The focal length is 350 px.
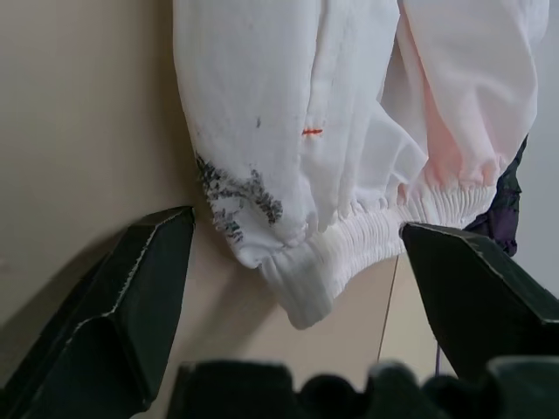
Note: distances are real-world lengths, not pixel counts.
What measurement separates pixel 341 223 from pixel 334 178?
24 mm

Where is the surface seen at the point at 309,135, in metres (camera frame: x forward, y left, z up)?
(0.088, -0.008, 0.018)

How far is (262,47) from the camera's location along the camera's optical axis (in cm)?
6.9

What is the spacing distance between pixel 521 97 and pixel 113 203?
174 mm

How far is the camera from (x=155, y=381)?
2.68 inches

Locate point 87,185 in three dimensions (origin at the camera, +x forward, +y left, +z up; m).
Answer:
(0.079, 0.043, 0.005)

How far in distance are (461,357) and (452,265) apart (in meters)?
0.02

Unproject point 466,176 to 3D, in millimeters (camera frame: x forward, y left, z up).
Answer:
(164, -90, 15)

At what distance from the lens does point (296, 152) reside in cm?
8.1

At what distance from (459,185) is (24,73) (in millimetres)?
173

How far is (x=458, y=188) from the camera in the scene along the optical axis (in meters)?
0.17

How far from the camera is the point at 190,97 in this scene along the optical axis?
71 millimetres

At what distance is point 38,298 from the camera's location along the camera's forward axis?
75 mm

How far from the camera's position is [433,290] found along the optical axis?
0.09m

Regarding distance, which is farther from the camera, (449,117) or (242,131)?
(449,117)

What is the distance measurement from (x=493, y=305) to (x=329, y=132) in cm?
5.4

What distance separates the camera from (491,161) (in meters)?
0.17

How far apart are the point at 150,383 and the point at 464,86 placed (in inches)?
6.25

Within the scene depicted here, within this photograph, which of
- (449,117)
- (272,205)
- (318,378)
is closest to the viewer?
(318,378)

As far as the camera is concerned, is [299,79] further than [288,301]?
No

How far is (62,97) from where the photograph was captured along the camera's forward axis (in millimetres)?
72

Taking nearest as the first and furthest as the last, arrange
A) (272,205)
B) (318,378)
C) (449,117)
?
(318,378) → (272,205) → (449,117)

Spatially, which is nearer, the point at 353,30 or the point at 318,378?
the point at 318,378
